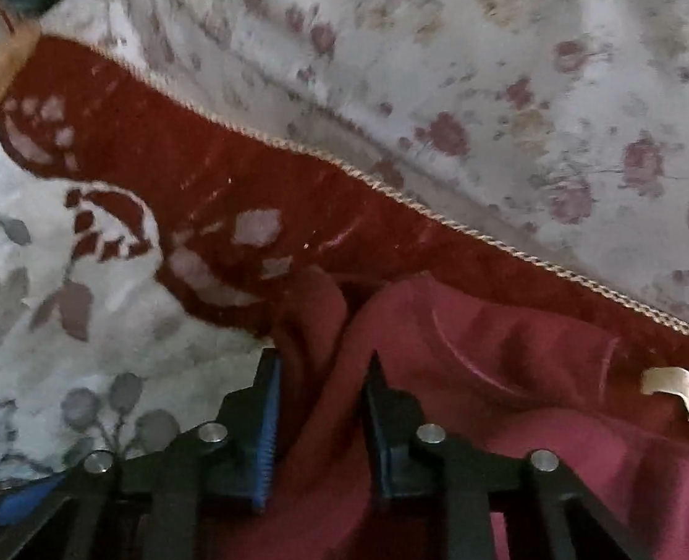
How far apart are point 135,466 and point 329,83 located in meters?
0.224

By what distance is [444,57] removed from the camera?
17.1cm

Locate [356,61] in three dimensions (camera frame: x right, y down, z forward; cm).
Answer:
(0.9, -12.8, 19.8)

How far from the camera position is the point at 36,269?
23.8cm

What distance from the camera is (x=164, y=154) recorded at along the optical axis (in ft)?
0.887

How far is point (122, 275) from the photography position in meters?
0.217

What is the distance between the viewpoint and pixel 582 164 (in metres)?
0.160

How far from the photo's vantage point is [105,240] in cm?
24.4

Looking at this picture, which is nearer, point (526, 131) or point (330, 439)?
point (330, 439)

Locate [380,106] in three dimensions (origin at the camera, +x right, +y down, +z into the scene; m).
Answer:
(0.022, -0.102, 0.207)

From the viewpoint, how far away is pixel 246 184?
245 millimetres

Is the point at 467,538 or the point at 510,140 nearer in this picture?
the point at 467,538

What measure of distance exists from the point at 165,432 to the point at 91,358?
0.201 feet

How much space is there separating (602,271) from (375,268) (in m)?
0.136

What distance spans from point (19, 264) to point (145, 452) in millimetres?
224

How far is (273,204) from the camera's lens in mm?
227

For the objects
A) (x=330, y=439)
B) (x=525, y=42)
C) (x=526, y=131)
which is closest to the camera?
(x=330, y=439)
